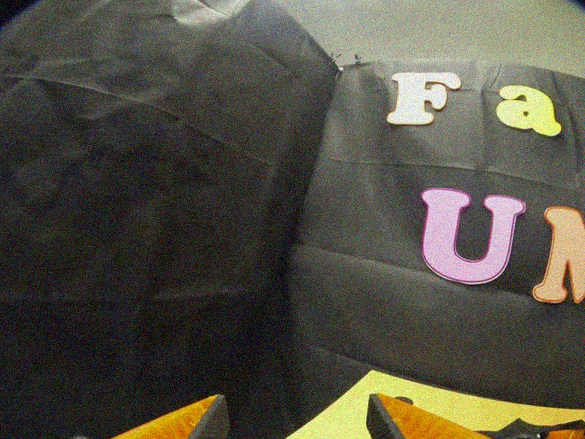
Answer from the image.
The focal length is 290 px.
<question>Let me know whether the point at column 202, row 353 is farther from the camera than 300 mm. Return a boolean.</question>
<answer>True</answer>
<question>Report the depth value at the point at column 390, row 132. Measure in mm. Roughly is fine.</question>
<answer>965 mm</answer>
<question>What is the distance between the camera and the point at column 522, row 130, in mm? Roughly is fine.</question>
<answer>635 mm</answer>
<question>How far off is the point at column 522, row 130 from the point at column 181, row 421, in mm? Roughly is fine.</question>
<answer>1045 mm</answer>
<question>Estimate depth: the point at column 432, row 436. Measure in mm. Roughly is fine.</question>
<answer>67 mm</answer>
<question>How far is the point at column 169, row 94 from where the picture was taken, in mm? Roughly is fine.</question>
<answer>459 mm</answer>
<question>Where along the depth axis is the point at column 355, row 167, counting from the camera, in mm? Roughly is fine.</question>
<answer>1029 mm</answer>
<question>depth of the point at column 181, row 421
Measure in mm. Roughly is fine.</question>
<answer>86 mm</answer>
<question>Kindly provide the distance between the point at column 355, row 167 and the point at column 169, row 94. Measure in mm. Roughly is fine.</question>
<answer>736 mm</answer>
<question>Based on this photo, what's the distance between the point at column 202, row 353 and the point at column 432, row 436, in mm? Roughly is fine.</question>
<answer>642 mm</answer>
